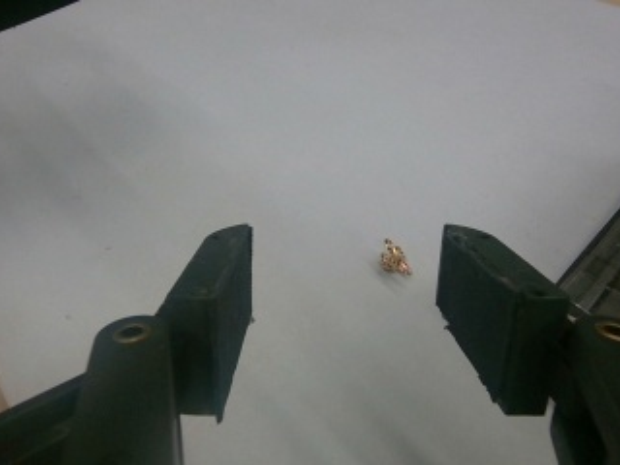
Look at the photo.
As for the surface at (241,20) and the tiny gold trinket seen at (396,258), the farther away is the surface at (241,20).
The surface at (258,256) has a depth from the camera of 229 mm.
distance from the tiny gold trinket seen at (396,258) to the surface at (105,78) is roughly 284 mm
Of the surface at (390,152) and the surface at (105,78), the camera is closer to the surface at (390,152).
The camera is separated from the surface at (194,157) by 279 mm.
From the camera's viewpoint, the closer of the surface at (223,332) and the surface at (549,90) is the surface at (223,332).
Taking depth into account, the surface at (241,20) and the surface at (223,332) are 387 mm apart.
